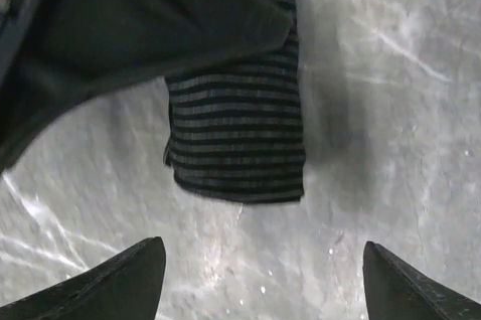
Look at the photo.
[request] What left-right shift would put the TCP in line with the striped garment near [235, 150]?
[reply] Left 1.2 centimeters
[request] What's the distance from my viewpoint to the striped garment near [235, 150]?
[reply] Around 17.3 centimeters
